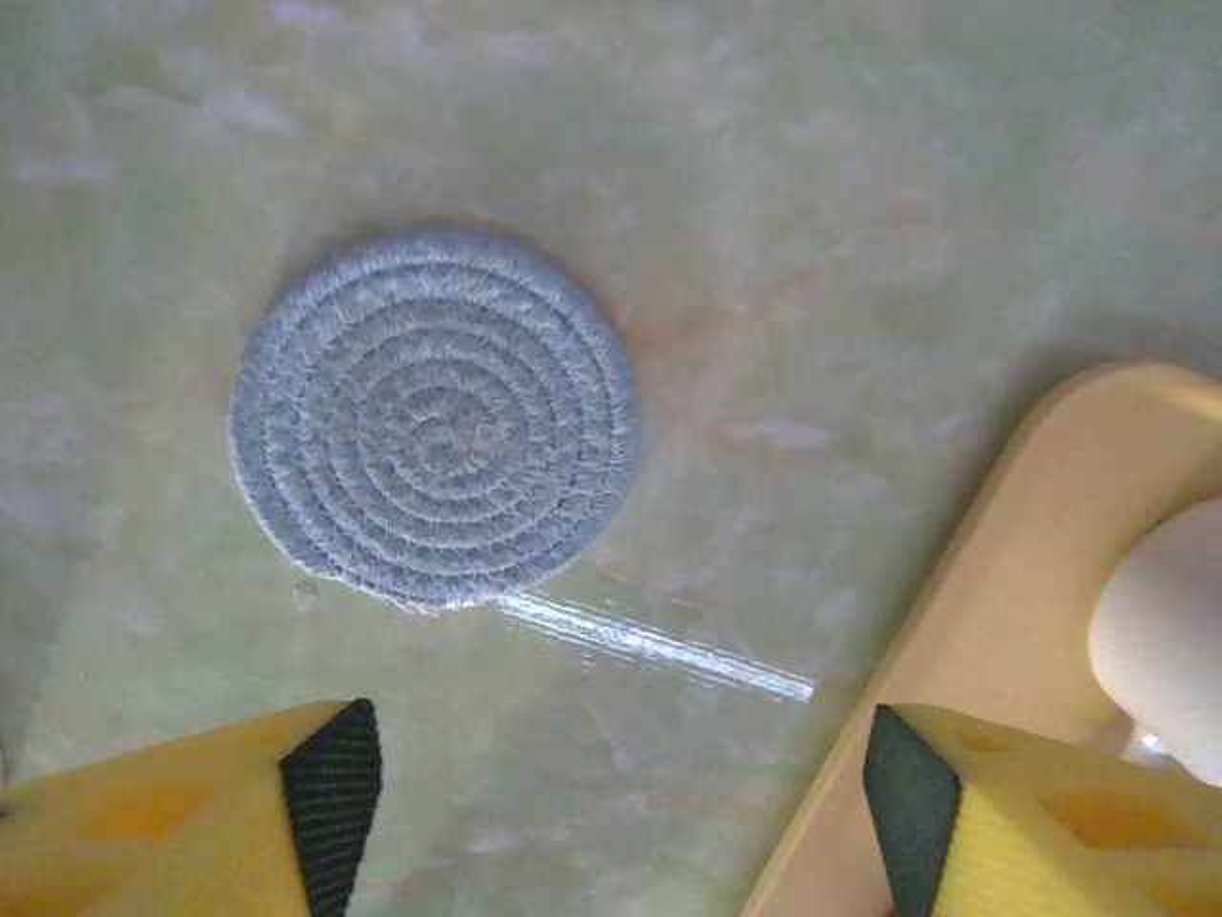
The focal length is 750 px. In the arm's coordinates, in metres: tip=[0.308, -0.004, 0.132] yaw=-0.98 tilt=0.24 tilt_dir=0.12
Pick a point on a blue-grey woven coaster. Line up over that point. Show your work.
Blue-grey woven coaster: at (436, 417)
Spot straight below the gripper: (574, 441)
Offset right in the image ≈ -0.037 m
Offset up in the image ≈ 0.007 m
Image right, in the arm's axes = (cos(yaw), sin(yaw)) = (cos(-0.98), sin(-0.98)) = (0.557, -0.830)
Image up, in the arm's axes = (-sin(yaw), cos(yaw)) = (0.830, 0.557)
Move = offset right × image right + offset up × image up = -0.037 × (0.557, -0.830) + 0.007 × (0.830, 0.557) = (-0.015, 0.035) m
Target = tip + move = (0.308, -0.004) + (-0.015, 0.035) = (0.293, 0.031) m
Distance to move = √((-0.015)² + 0.035²) = 0.038 m
Lined up to begin with (within 0.02 m)? 0.038 ≥ 0.02, so no
